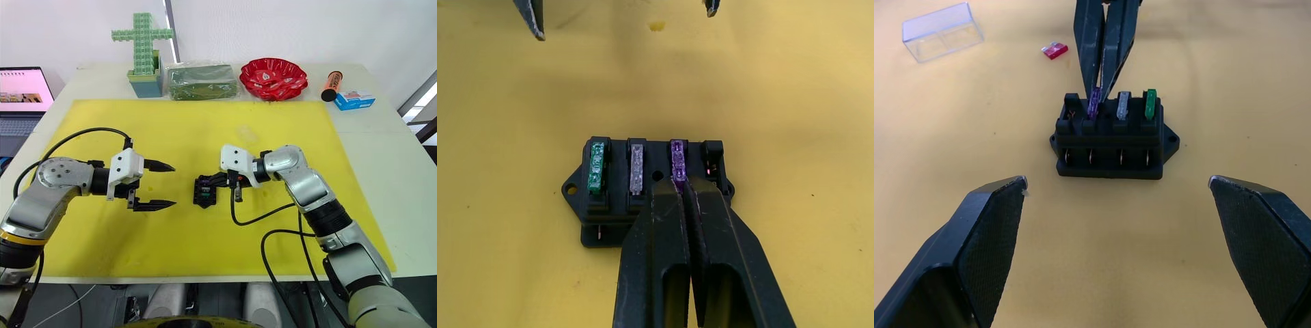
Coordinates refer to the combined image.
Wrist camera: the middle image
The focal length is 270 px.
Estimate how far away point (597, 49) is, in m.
0.161
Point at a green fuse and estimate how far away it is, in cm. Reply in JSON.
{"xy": [594, 168], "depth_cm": 11.2}
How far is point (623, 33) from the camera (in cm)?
17.0
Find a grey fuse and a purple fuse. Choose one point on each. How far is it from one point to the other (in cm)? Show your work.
Grey fuse: at (636, 168), depth ≈ 11.5 cm
Purple fuse: at (678, 156), depth ≈ 11.9 cm
Difference in the image plane ≈ 1.9 cm
Depth difference = 11.9 - 11.5 = 0.4 cm
Straight-line distance = sqrt(difference in the image plane^2 + depth difference^2) = sqrt(1.9^2 + 0.4^2) = 1.9 cm
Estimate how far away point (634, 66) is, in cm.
15.8
